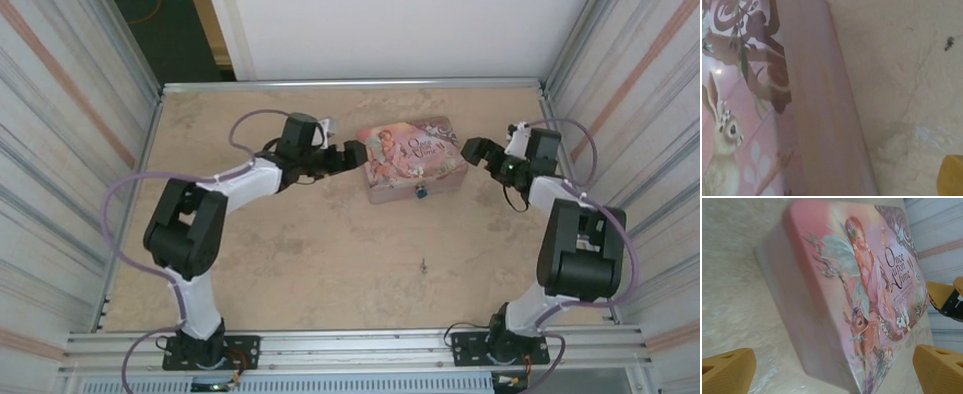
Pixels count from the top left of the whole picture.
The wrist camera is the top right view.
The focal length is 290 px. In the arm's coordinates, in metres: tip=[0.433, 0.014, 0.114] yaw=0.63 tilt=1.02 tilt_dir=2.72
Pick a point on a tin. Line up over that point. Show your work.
Tin: at (727, 110)
Going straight down, the gripper lands at: (903, 172)
Error right in the image ≈ -0.056 m
Error up in the image ≈ 0.028 m
Image right, in the arm's axes = (cos(yaw), sin(yaw)) = (cos(0.63), sin(0.63)) = (0.808, 0.589)
Image up, in the arm's axes = (-sin(yaw), cos(yaw)) = (-0.589, 0.808)
Move = error right · image right + error up · image up = -0.056 · (0.808, 0.589) + 0.028 · (-0.589, 0.808) = (-0.062, -0.010) m
Goal = tip + move = (0.433, 0.014) + (-0.062, -0.010) = (0.371, 0.004) m
Length of the move = √((-0.062)² + (-0.010)²) = 0.063 m
Lined up already (within 0.02 m)? 0.063 ≥ 0.02, so no
